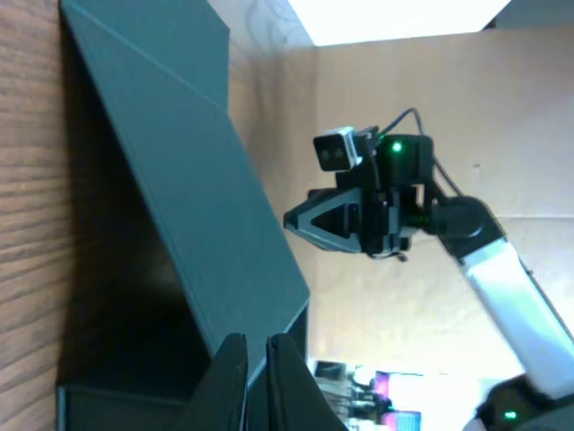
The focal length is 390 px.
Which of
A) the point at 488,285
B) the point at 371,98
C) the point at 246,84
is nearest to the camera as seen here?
the point at 246,84

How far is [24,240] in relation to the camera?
0.479 feet

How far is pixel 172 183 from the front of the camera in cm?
18.2

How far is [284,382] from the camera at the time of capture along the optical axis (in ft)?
0.221

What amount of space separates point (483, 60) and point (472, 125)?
0.141m

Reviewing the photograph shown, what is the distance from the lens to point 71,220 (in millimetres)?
171

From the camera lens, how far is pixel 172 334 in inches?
9.48

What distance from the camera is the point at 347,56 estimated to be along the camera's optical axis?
93.7 centimetres

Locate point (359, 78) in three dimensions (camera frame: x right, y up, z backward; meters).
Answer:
(0.170, 0.326, -0.938)

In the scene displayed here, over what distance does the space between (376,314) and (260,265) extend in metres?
0.837

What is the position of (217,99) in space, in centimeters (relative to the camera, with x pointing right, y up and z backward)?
(-6.2, 10.1, -33.7)

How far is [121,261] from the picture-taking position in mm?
208

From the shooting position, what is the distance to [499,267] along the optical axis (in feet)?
1.471

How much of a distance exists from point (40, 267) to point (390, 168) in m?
0.381

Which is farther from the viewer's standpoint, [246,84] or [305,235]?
[246,84]

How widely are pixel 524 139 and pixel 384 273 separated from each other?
0.433 metres

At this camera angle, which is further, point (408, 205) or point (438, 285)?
point (438, 285)
